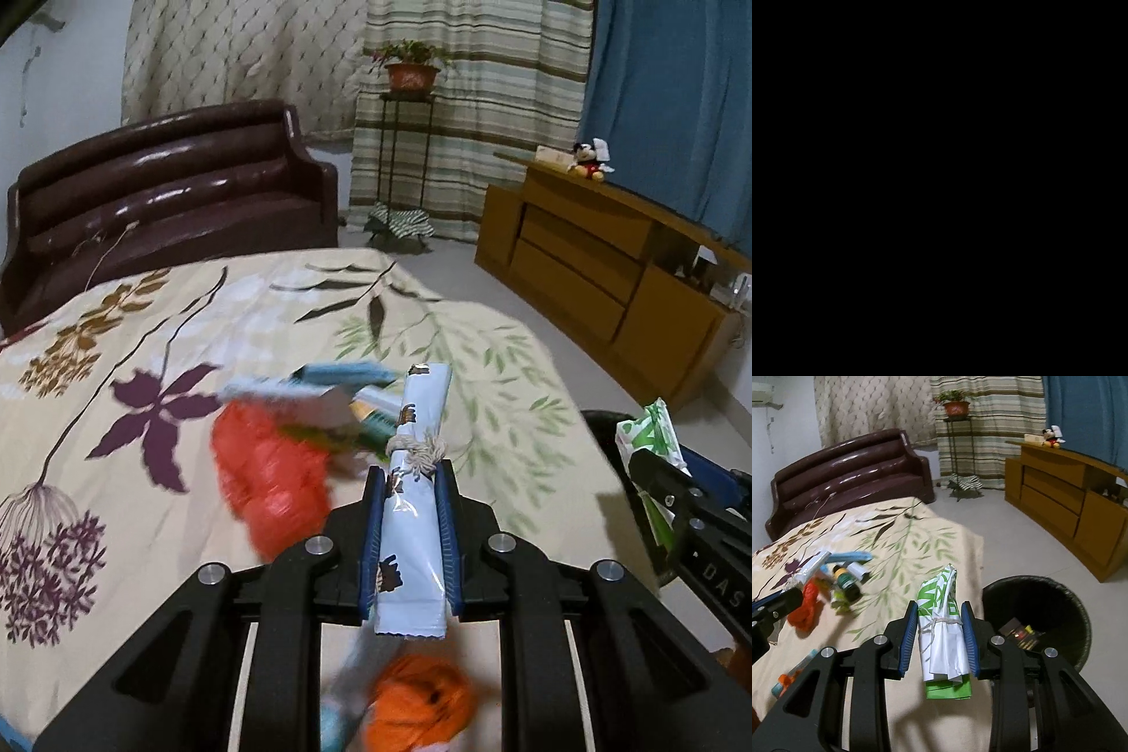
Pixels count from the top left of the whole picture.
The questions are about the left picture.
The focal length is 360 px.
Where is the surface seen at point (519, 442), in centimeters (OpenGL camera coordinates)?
(9.4, -4.4, -21.9)

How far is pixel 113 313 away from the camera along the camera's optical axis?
0.367 metres

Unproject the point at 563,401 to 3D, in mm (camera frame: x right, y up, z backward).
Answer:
(146, -19, -249)

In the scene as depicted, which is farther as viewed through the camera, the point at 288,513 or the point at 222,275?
the point at 222,275

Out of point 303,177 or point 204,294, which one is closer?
point 204,294

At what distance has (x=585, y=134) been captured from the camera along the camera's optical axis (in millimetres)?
1317

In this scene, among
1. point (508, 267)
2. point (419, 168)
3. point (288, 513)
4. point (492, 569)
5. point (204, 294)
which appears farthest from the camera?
point (419, 168)

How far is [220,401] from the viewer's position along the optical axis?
0.240 metres

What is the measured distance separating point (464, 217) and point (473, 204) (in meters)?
0.112

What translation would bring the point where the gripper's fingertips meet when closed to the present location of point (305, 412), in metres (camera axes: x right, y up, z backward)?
(-0.049, 0.021, -0.058)

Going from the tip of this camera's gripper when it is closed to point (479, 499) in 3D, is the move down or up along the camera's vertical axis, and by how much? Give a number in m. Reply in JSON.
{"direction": "down", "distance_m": 0.032}

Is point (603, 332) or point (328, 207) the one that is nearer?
point (603, 332)

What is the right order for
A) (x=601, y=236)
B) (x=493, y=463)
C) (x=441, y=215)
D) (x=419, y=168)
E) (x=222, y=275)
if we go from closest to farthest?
(x=493, y=463) < (x=222, y=275) < (x=601, y=236) < (x=419, y=168) < (x=441, y=215)

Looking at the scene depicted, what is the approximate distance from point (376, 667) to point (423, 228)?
205.0 cm

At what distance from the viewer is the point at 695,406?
1077 millimetres

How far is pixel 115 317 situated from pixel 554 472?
1.601 feet

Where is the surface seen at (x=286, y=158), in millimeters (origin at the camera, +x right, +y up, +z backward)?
(-579, 1339, -1848)

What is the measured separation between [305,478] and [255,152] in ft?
7.443

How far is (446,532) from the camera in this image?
0.277 feet

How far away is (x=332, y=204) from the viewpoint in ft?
5.650

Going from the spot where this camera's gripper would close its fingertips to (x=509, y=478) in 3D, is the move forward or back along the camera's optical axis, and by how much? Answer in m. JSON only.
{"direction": "forward", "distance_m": 0.069}

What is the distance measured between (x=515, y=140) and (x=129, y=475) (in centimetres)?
226.7

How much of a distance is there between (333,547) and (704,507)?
0.132m

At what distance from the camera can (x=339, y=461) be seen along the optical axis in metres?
0.200

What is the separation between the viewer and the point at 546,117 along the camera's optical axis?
147.8 centimetres

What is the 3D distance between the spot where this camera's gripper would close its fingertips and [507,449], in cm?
11.3

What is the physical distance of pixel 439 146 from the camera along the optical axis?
1.792 m
